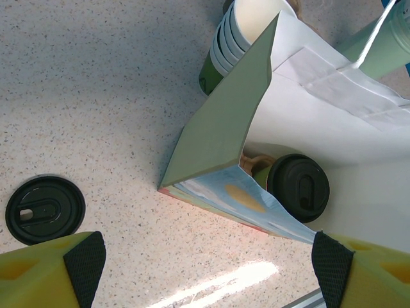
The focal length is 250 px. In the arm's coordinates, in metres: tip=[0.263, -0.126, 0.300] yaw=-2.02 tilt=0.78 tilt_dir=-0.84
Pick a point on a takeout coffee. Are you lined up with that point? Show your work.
Takeout coffee: at (298, 187)
Going straight down, the gripper lands at: (138, 221)
Error right in the picture ≈ 0.176 m
Error up in the picture ≈ 0.043 m
Picture right, in the arm's axes = (cos(yaw), sin(yaw)) = (cos(-2.02), sin(-2.02)) = (-0.434, -0.901)
Picture up, in the arm's axes = (-sin(yaw), cos(yaw)) = (0.901, -0.434)
Move = error right * picture right + error up * picture up = 0.176 * (-0.434, -0.901) + 0.043 * (0.901, -0.434) = (-0.038, -0.177) m
Target = tip + move = (0.263, -0.126) + (-0.038, -0.177) = (0.225, -0.303) m
Length of the move = sqrt((-0.038)^2 + (-0.177)^2) = 0.181 m
Lined up (within 0.02 m)? 0.181 >= 0.02, so no
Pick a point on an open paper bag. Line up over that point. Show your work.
Open paper bag: at (218, 121)
Going straight down, the gripper lands at: (138, 221)
Error right in the picture ≈ 0.038 m
Error up in the picture ≈ 0.083 m
Picture right, in the arm's axes = (cos(yaw), sin(yaw)) = (cos(-2.02), sin(-2.02)) = (-0.434, -0.901)
Picture up, in the arm's axes = (-sin(yaw), cos(yaw)) = (0.901, -0.434)
Move = error right * picture right + error up * picture up = 0.038 * (-0.434, -0.901) + 0.083 * (0.901, -0.434) = (0.058, -0.070) m
Target = tip + move = (0.263, -0.126) + (0.058, -0.070) = (0.321, -0.196) m
Length of the move = sqrt(0.058^2 + (-0.070)^2) = 0.091 m
Lined up before the move (within 0.02 m)? 0.091 >= 0.02, so no
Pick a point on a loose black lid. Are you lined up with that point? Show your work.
Loose black lid: at (45, 210)
Going straight down, the gripper lands at: (138, 221)
Error right in the picture ≈ -0.118 m
Error up in the picture ≈ 0.013 m
Picture right, in the arm's axes = (cos(yaw), sin(yaw)) = (cos(-2.02), sin(-2.02)) = (-0.434, -0.901)
Picture up, in the arm's axes = (-sin(yaw), cos(yaw)) = (0.901, -0.434)
Move = error right * picture right + error up * picture up = -0.118 * (-0.434, -0.901) + 0.013 * (0.901, -0.434) = (0.063, 0.101) m
Target = tip + move = (0.263, -0.126) + (0.063, 0.101) = (0.326, -0.025) m
Length of the move = sqrt(0.063^2 + 0.101^2) = 0.119 m
Lined up (within 0.02 m)? 0.119 >= 0.02, so no
